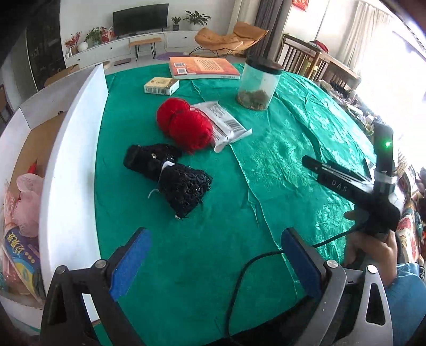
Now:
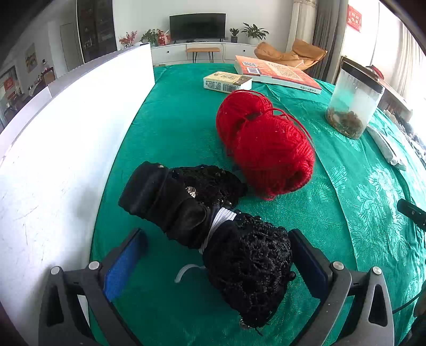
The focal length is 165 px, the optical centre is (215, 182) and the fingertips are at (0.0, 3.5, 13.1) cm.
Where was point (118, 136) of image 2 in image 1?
[94, 139]
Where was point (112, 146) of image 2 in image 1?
[94, 145]
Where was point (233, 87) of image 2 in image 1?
[164, 90]
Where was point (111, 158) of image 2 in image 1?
[94, 152]
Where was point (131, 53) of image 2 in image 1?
[92, 81]
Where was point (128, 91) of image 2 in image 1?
[95, 107]
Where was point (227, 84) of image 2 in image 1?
[161, 88]
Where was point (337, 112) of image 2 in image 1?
[249, 92]
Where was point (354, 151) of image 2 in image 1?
[257, 119]
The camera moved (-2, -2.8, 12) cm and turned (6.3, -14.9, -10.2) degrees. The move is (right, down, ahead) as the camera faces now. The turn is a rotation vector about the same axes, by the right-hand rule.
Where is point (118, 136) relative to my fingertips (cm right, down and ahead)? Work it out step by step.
Match in image 1: (94, 139)
Lens distortion: too large to triangulate
Estimated depth ≈ 15.7 cm
Right of the camera ≈ -10.9 cm
Down from the camera ≈ -5.2 cm
From the fingertips = (right, down, depth) − fingertips = (-10.9, -5.2, 15.7) − (0.0, 3.5, 13.1) = (-10.9, -8.7, 2.6) cm
Would closing now pinch that exact spot? no
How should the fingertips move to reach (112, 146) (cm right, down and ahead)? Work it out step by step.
Match in image 1: (94, 145)
Lens distortion: too large to triangulate
Estimated depth ≈ 14.4 cm
Right of the camera ≈ -10.7 cm
Down from the camera ≈ -3.8 cm
From the fingertips = (right, down, depth) − fingertips = (-10.7, -3.8, 14.4) − (0.0, 3.5, 13.1) = (-10.7, -7.3, 1.3) cm
Would closing now pinch that exact spot? no
